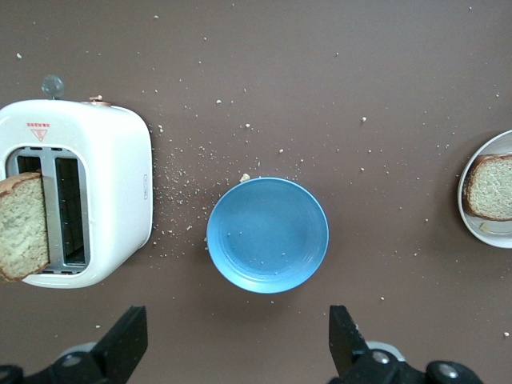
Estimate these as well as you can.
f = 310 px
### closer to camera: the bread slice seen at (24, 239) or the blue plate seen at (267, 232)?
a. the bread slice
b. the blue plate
a

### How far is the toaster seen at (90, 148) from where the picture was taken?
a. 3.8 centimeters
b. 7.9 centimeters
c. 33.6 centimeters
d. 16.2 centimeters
c

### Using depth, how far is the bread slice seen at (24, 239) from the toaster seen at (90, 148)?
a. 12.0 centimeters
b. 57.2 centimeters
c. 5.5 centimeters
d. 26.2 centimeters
a

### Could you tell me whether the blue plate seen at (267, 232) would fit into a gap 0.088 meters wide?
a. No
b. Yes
a

